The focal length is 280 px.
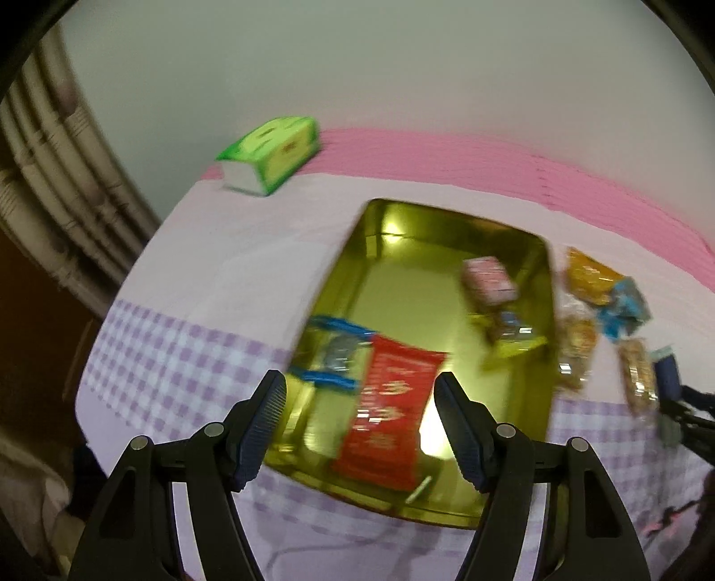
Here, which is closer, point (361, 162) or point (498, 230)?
point (498, 230)

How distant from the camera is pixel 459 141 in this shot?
367 mm

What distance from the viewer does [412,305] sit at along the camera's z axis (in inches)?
9.14

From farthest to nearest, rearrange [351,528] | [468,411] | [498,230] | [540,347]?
[498,230]
[540,347]
[351,528]
[468,411]

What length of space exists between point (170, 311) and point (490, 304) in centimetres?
32.2

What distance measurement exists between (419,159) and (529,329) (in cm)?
28.0

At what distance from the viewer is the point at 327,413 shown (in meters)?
0.193

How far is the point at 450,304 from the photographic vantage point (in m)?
0.229

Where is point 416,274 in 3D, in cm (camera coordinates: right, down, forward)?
(5.4, -2.6, 24.7)

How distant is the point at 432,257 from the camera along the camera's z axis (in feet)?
0.836

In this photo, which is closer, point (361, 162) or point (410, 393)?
point (410, 393)

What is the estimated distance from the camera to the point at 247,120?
0.418 m

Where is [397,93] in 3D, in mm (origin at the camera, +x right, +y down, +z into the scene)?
(63, -325, 332)

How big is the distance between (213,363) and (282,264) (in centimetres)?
11.9

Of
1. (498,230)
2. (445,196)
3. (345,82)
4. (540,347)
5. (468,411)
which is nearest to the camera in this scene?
(468,411)

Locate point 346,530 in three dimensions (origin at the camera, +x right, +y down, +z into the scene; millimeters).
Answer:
(-7, 162, 147)

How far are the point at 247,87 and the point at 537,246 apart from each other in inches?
20.34

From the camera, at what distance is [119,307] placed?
273mm

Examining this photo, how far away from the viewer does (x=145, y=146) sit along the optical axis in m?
0.485

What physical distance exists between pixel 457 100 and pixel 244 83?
14.43 inches

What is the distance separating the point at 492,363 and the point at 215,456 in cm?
20.3

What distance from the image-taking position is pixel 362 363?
0.665 ft

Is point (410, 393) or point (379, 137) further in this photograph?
point (379, 137)
